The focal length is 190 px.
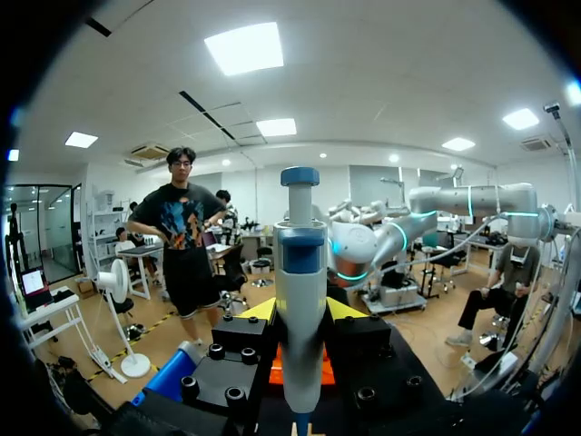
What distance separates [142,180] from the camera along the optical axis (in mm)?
3908

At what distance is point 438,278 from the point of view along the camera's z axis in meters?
2.66

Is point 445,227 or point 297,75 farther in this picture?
point 445,227

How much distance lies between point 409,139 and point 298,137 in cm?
225.4

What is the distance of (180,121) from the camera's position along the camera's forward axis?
206.7 centimetres

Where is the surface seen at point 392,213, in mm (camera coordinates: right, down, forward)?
(1013, -155, 1925)

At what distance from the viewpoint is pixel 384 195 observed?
5.16m

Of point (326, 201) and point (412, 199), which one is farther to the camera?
point (326, 201)

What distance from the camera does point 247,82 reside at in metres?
1.56

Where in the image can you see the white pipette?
(302, 301)

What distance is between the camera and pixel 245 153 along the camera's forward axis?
3.78 m

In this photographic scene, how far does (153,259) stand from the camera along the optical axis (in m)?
2.98

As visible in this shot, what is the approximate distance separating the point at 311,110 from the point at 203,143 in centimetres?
216.5

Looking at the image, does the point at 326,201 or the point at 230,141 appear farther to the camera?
the point at 326,201

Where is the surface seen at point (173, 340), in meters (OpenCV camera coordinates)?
(-1.293, 1.163, 1.418)

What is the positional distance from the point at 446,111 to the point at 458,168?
208.3 centimetres

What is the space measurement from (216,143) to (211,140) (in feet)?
0.86

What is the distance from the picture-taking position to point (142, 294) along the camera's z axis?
7.143 ft
